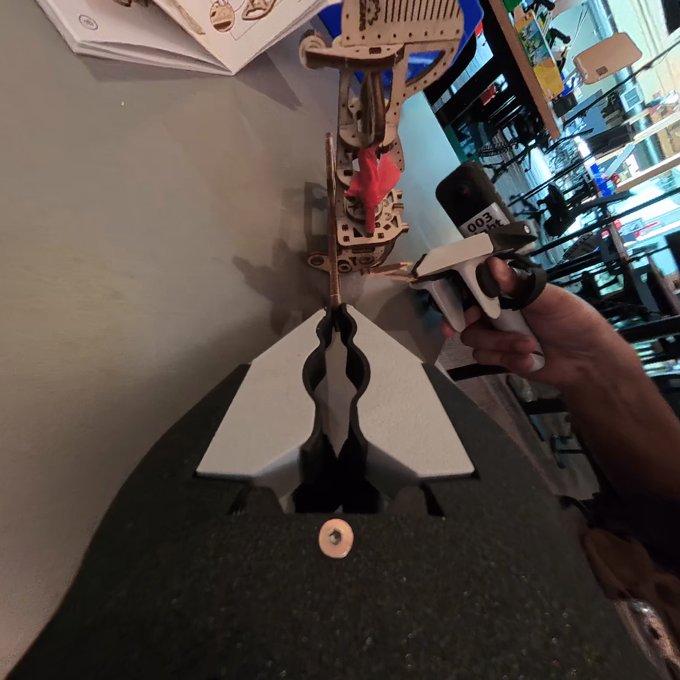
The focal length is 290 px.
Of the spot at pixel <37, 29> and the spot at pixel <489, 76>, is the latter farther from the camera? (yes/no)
yes

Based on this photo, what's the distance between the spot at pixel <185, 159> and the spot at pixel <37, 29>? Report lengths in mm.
66 mm

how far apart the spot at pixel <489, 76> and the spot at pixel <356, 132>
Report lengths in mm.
1630 mm

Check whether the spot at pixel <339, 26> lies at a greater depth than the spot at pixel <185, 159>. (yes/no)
yes

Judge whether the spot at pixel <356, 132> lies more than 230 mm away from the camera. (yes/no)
no

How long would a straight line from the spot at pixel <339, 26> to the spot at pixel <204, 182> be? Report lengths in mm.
281 mm

